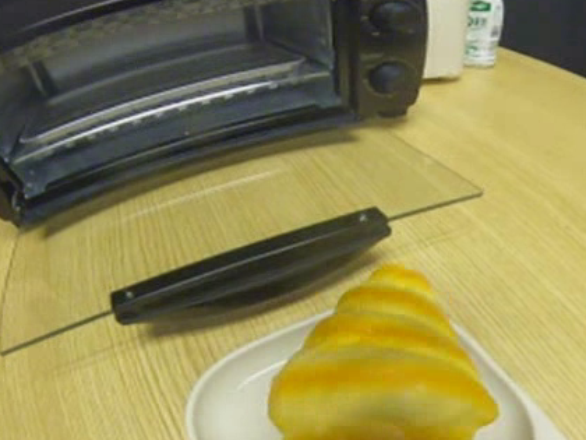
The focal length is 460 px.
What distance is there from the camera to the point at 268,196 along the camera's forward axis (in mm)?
313

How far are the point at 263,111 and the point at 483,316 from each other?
255 millimetres

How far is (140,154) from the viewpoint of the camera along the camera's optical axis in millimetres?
342

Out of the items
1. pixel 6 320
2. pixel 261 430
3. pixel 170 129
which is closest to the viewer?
pixel 261 430

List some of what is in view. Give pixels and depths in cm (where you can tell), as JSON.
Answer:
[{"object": "small white bottle", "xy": [483, 21], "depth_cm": 51.5}, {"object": "black handle", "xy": [250, 264], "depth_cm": 22.3}, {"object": "black toaster oven", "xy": [163, 88]}, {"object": "yellow-orange croissant", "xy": [382, 401]}, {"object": "white plate", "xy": [226, 421], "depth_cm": 18.8}]

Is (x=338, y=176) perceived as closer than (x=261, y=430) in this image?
No

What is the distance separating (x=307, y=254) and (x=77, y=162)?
228mm

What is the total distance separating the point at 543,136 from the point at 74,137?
39.5 cm

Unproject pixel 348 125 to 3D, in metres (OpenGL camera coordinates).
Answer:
(0.043, 0.093, -0.377)

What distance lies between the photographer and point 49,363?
23.1 cm

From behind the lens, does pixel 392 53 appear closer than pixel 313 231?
No

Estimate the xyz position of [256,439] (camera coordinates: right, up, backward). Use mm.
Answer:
(-20, -109, -180)

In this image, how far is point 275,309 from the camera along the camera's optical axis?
239 millimetres

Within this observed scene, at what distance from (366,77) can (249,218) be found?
0.162m

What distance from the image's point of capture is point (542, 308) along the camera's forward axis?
0.219 meters

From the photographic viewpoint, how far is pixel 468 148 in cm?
35.1

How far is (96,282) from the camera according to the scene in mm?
273

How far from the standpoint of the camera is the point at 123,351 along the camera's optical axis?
231mm
